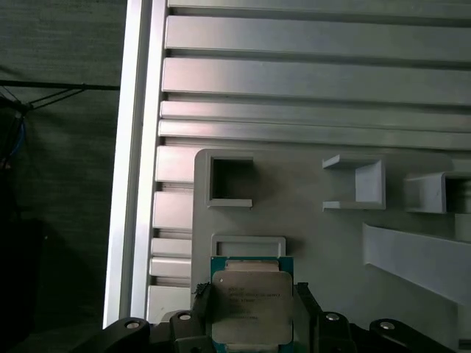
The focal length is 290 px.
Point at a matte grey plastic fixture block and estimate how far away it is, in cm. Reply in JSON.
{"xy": [436, 193], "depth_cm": 20.6}
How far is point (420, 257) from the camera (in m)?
0.167
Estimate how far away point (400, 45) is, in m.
0.254
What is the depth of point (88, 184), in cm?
109.1
